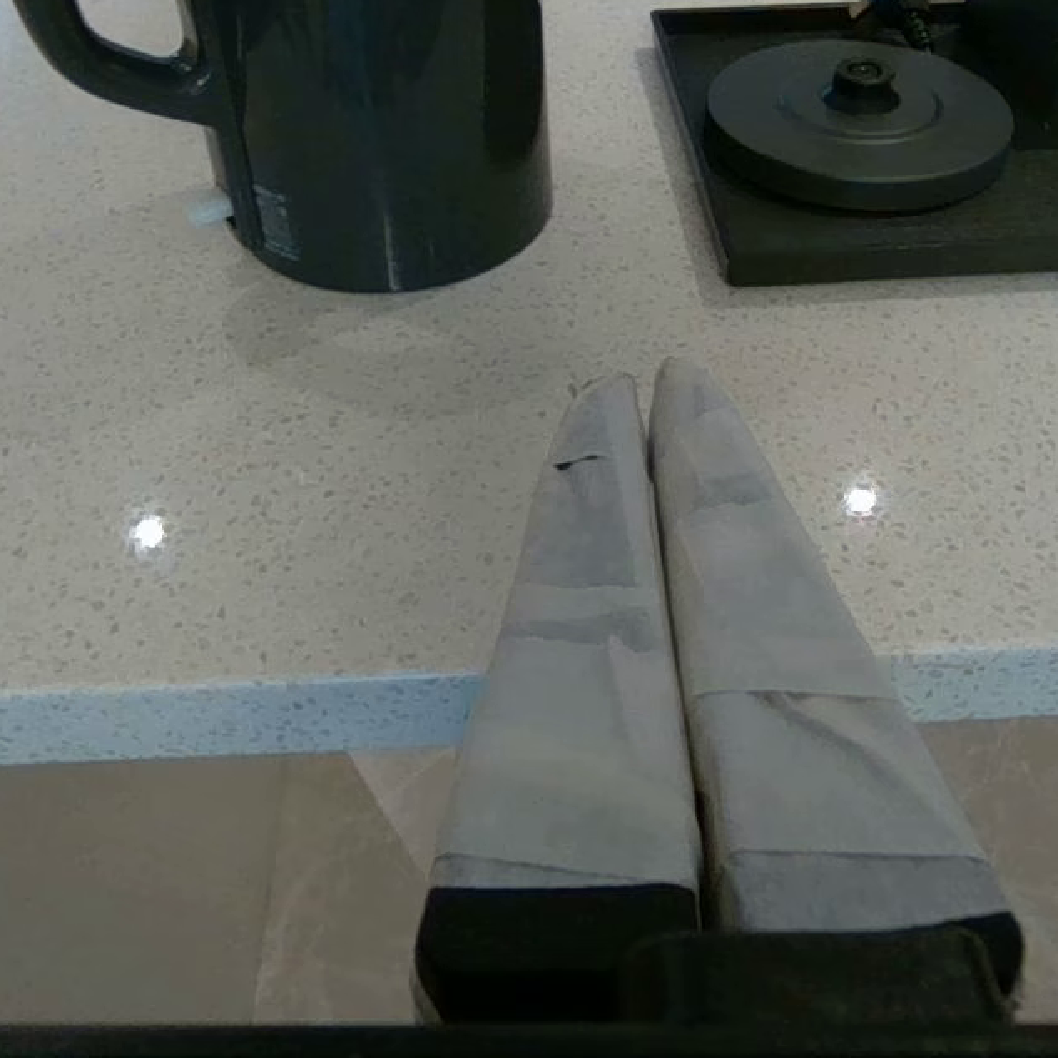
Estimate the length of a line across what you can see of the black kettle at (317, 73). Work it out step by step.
Physical size ≈ 16.8 cm
Edge pixels: (61, 73), (542, 73)
Size in the image = 542 − 61 = 481 px
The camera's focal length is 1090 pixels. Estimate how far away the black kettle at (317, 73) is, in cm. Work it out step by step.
Depth = focal length × physical size / size in the image = 1090 × 16.8 / 481 = 38.1 cm
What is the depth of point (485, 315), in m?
0.431
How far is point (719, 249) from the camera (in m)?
0.443
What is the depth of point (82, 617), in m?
0.328
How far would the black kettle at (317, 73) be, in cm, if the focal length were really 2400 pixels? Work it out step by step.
Depth = focal length × physical size / size in the image = 2400 × 16.8 / 481 = 83.8 cm
